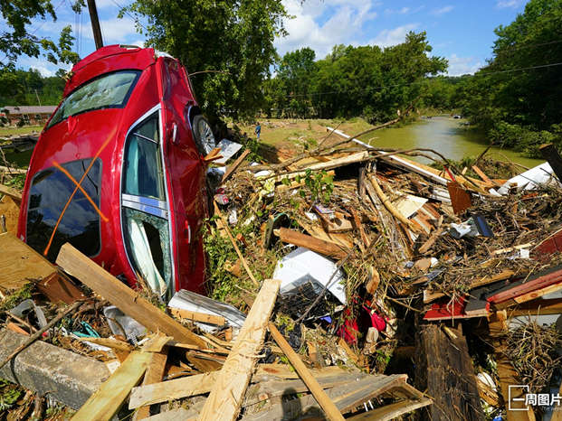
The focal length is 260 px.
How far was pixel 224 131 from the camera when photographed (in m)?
10.2

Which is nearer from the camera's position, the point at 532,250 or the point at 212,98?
the point at 532,250

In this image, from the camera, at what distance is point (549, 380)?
2.07 metres

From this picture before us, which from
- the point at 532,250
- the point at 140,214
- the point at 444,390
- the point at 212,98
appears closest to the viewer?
the point at 444,390

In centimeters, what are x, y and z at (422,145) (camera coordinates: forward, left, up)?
(2333, -1290, 601)

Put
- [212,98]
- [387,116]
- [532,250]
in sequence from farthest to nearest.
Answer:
[387,116], [212,98], [532,250]

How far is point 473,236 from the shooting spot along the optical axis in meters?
3.27

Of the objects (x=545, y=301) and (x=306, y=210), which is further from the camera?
(x=306, y=210)

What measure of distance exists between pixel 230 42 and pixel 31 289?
8.71 meters

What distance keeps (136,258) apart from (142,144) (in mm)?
1210

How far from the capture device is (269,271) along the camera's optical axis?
3.21 m

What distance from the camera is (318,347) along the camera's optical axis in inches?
101

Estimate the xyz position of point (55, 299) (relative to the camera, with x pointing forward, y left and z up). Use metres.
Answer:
(2.29, 2.02, -0.80)

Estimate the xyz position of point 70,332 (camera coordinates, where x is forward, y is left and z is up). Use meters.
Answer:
(2.22, 1.84, -1.06)

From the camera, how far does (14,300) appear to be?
7.45 ft

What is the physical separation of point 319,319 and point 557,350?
2049 millimetres

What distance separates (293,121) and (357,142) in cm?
2427

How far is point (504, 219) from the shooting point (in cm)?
365

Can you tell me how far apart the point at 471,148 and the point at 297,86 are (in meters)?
29.7

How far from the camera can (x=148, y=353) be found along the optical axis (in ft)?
5.87

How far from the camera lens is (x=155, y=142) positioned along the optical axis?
111 inches

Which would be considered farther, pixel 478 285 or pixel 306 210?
pixel 306 210

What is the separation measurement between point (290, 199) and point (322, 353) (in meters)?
2.06
